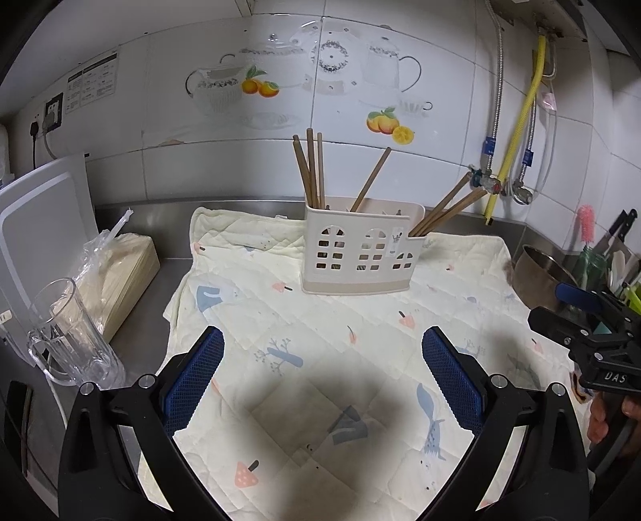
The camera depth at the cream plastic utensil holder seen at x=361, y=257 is 0.362 meters.
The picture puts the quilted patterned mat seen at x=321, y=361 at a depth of 0.281 meters.
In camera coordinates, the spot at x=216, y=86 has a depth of 0.318 meters.
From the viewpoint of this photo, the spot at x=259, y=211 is 0.422 meters away.
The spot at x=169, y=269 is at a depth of 0.409 meters.
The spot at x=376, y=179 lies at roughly 0.453 meters from the camera.
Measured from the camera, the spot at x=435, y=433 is 0.195 meters away.
